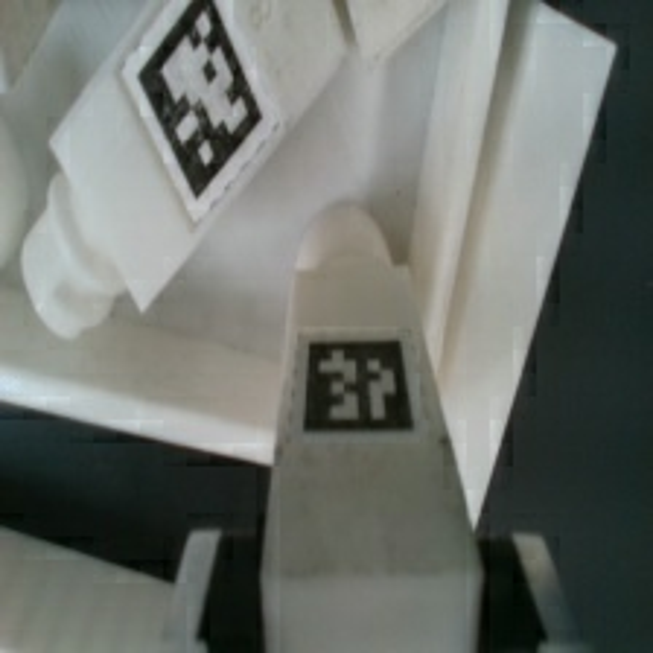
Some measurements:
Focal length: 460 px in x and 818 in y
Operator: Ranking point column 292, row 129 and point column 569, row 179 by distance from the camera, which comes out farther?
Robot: point column 292, row 129
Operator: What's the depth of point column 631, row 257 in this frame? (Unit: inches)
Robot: roughly 6.3 in
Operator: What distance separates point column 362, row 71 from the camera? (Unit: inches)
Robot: roughly 5.5 in
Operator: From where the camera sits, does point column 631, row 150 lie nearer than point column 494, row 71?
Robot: no
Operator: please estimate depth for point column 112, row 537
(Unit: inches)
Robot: roughly 7.2 in
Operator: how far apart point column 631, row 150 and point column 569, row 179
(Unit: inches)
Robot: roughly 1.9 in
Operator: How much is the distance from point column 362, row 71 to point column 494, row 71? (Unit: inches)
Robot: roughly 1.6 in
